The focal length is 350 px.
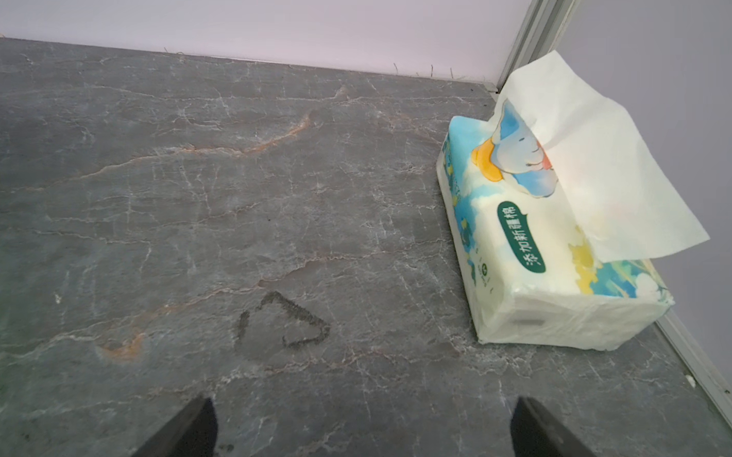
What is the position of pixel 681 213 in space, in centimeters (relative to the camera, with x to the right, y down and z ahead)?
(15.7, -0.7, 17.4)

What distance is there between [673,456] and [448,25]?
16.44 inches

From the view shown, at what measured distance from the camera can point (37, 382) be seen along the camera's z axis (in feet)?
0.506

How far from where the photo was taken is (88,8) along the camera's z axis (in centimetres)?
34.7

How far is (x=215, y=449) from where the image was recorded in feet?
0.488

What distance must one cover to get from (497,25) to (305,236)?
0.370 metres

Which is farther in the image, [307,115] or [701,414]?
[307,115]

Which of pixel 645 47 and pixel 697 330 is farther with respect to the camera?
pixel 645 47

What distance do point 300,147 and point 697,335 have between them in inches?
12.58

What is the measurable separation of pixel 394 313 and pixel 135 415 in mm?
132

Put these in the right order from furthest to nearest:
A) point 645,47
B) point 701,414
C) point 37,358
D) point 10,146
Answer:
point 645,47 > point 10,146 > point 701,414 > point 37,358

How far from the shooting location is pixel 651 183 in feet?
0.591

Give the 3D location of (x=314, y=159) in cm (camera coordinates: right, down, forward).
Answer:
(-4.2, -5.3, 28.2)

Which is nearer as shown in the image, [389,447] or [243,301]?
[389,447]

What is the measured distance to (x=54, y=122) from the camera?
0.861ft

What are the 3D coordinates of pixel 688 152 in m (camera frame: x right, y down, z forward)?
(0.247, -0.055, 0.267)

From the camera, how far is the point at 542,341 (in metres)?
0.198

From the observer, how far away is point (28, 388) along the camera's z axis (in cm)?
15.2

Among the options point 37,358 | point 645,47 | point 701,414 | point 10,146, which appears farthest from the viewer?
point 645,47

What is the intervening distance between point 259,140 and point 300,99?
74 mm

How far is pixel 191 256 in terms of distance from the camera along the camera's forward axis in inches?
8.15

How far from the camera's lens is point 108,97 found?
29.3 cm
